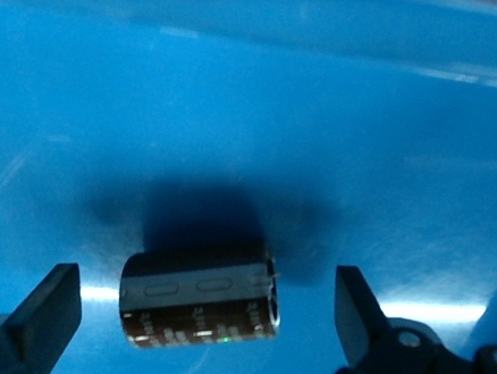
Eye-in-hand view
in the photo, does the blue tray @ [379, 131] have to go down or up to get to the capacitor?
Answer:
down
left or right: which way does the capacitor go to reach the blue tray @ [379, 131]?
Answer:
right
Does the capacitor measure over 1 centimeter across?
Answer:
Yes
